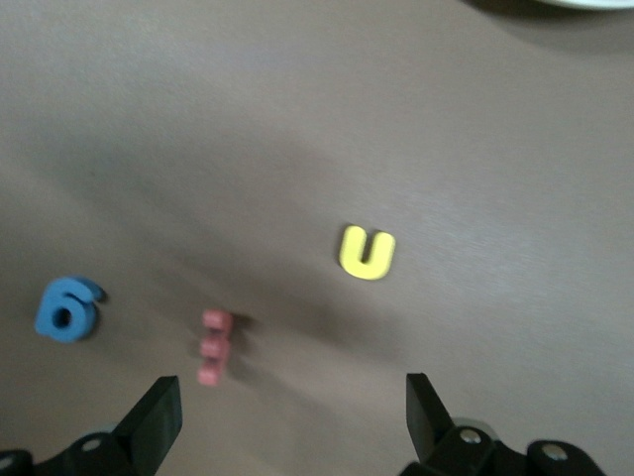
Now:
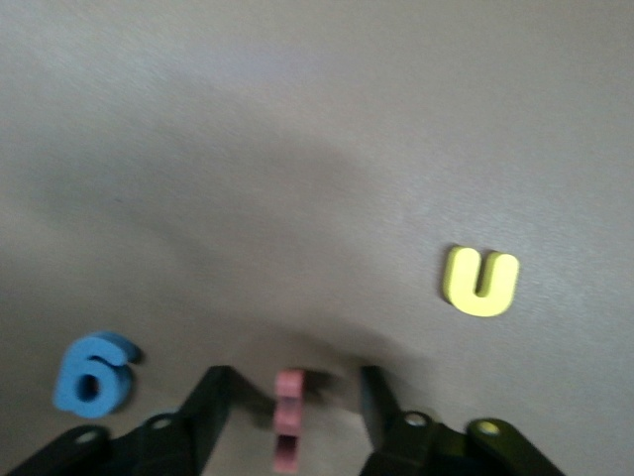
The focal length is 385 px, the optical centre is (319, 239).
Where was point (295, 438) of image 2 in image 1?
[218, 360]
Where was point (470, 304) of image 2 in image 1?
[357, 270]
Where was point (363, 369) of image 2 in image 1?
[277, 316]
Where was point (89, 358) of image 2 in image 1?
[64, 294]
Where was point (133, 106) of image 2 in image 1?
[108, 101]
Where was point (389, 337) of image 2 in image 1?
[298, 292]
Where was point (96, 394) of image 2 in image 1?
[68, 323]
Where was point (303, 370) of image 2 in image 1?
[230, 312]
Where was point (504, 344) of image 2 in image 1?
[384, 302]
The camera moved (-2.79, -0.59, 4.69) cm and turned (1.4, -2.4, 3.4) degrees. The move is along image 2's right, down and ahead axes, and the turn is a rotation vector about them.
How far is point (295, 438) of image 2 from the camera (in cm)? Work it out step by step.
Same point in image 1: (218, 360)
Lens distortion: small
Without the rotation = (218, 360) rotated by (-1.4, 2.4, -3.4) degrees = (242, 375)
Disparity in y = 375 - 438 = -63 px
Pixels from centre = 375 - 239 = 136 px
Depth = (focal length × move down - pixels from centre × move ahead) / disparity = (385 × (-0.59) - 136 × 4.69) / (-63) = (-227.15 - 637.84) / (-63) = -864.99 / (-63) = 13.7 cm
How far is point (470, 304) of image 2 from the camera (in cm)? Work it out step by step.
Same point in image 1: (357, 270)
Lens distortion: small
Without the rotation = (357, 270) rotated by (-1.4, 2.4, -3.4) degrees = (376, 277)
Disparity in x = 376 - 470 = -94 px
Pixels from centre = 376 - 319 = 57 px
Depth = (focal length × move right - pixels from centre × move ahead) / disparity = (385 × (-2.79) - 57 × 4.69) / (-94) = (-1074.15 - 267.33) / (-94) = -1341.48 / (-94) = 14.3 cm
